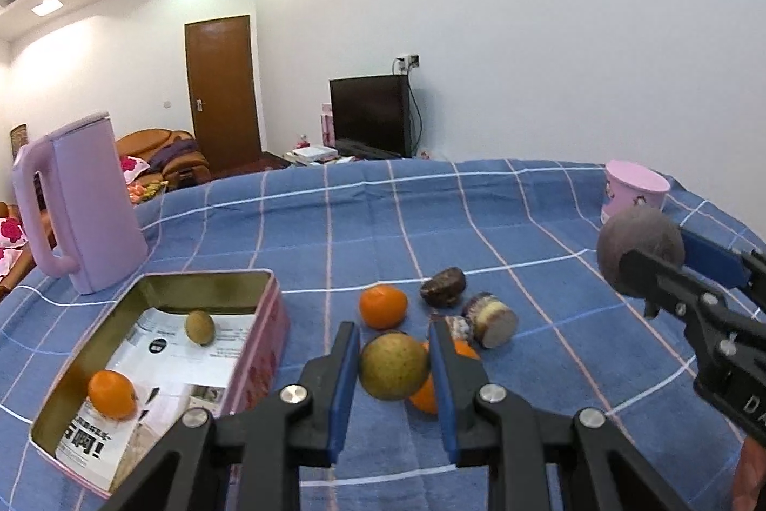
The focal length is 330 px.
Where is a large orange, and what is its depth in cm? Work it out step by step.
Location: (383, 306)
Endpoints: (358, 307), (407, 307)
Size in pixels = 407 - 358 = 49 px
Physical size ≈ 3.7 cm
Distance = focal length * physical size / size in pixels = 330 * 3.7 / 49 = 24.9 cm
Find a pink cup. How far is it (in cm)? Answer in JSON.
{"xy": [632, 184], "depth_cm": 33.3}
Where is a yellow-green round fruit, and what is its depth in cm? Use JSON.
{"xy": [395, 362], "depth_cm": 10.8}
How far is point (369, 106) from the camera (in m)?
1.759
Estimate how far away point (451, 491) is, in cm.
13.5
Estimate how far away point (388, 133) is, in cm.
171.6
